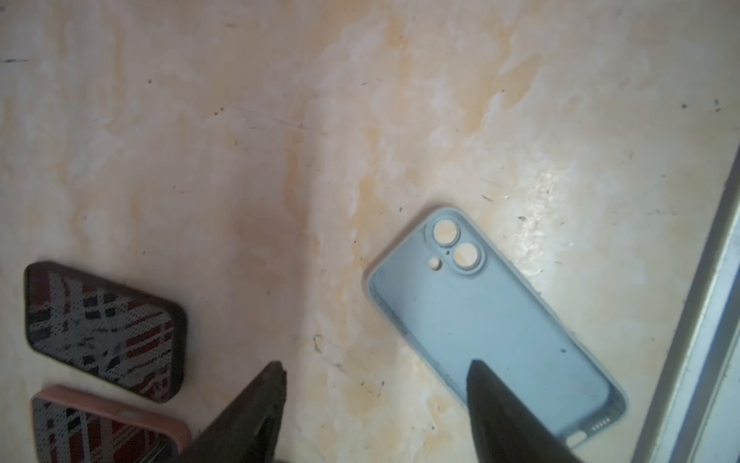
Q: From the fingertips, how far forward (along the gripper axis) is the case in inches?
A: 2.1 inches
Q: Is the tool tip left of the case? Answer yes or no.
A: Yes
